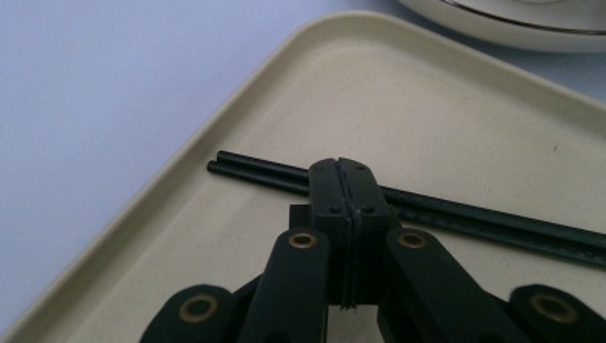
Could you work out the distance between the beige tray @ (437,99) and the point at (380,137)? (Unit: centimetres) No need to be exact. Number only.
=> 3
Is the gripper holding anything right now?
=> No, it doesn't appear to be holding anything.
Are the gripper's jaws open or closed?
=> The gripper is closed, with its two jaws pressed together.
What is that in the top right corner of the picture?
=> It is a white dish with a thin dark line around its rim, only partly in view.
